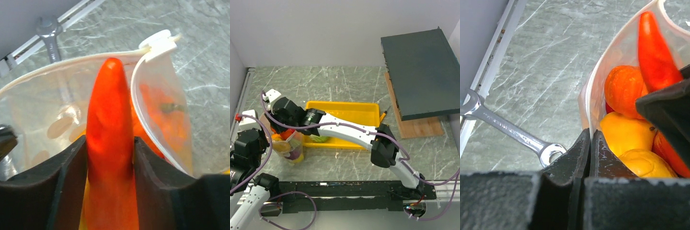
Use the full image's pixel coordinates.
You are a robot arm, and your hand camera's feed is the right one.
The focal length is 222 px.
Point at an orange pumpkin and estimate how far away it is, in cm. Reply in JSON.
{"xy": [622, 89], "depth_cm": 20.7}
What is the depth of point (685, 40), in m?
0.161
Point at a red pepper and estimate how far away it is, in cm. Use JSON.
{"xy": [653, 50], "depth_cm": 16.3}
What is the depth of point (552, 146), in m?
0.351
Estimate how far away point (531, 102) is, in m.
0.377
